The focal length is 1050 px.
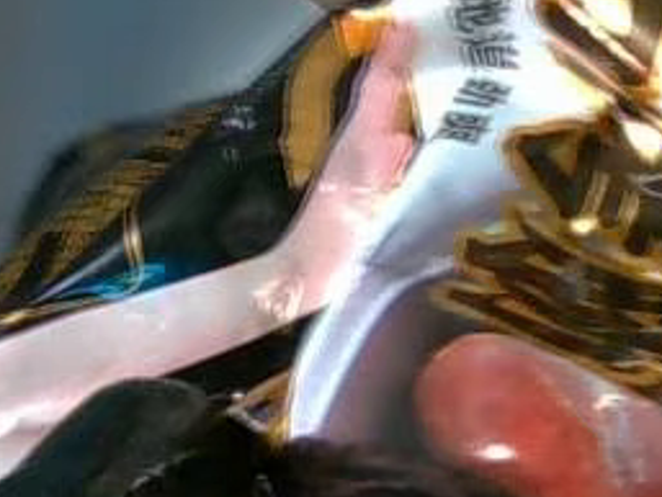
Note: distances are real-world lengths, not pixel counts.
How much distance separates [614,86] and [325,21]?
0.03 m

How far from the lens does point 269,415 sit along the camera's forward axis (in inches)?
3.55

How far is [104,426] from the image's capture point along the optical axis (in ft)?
0.26

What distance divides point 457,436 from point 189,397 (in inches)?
0.88

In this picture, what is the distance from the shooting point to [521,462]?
0.08m

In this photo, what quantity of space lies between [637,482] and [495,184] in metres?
0.03

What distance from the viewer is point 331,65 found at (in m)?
0.11

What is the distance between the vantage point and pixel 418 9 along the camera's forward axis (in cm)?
10.4

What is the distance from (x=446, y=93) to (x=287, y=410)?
0.03 metres

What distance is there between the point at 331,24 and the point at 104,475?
0.180 feet

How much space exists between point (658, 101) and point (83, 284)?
6.3 centimetres

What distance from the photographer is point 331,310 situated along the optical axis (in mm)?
93

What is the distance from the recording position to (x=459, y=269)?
9.2 cm

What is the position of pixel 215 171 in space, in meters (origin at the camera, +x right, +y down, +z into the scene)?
(-0.012, -0.008, 0.113)

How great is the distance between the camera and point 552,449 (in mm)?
79

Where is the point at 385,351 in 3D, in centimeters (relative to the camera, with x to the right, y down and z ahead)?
(0.5, 0.9, 8.7)

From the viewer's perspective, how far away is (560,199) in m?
0.10

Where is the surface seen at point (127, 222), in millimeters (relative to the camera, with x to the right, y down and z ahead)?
(-22, -2, 117)
